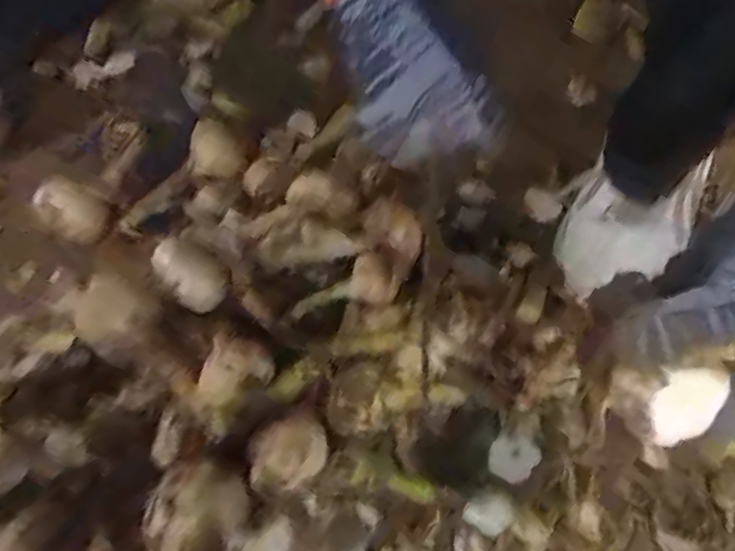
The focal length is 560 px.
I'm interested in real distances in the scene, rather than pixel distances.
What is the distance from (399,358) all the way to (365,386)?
0.122 feet

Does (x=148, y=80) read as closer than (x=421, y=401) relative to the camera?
No

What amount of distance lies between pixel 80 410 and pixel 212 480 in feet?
0.397

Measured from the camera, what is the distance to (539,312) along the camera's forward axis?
0.427 m

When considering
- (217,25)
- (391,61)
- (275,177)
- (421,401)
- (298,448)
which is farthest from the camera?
(217,25)

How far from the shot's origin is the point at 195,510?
1.167 ft

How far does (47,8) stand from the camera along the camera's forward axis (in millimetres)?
536

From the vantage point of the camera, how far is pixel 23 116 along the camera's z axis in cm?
54.8

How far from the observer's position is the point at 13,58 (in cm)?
52.6

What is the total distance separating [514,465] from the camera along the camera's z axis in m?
0.408

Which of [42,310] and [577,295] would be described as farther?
[42,310]

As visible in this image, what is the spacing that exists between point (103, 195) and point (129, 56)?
0.544 ft

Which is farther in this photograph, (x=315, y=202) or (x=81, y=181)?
(x=81, y=181)

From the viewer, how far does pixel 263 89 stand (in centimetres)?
58.0

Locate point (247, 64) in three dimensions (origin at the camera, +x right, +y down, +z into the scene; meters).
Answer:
(-0.121, -0.215, 0.588)

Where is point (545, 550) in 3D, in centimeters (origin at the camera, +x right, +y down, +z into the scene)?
(12.8, 19.7, 39.4)

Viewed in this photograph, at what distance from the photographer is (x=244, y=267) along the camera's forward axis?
425mm

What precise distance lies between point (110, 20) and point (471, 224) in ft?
1.332

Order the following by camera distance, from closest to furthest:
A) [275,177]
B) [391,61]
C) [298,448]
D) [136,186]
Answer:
[391,61], [298,448], [275,177], [136,186]

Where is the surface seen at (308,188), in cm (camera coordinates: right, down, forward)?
(-4.5, -6.7, 44.0)

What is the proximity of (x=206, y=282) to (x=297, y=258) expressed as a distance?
6.6 cm

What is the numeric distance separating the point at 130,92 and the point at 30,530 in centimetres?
39.0

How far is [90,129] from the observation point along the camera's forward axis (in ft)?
1.810
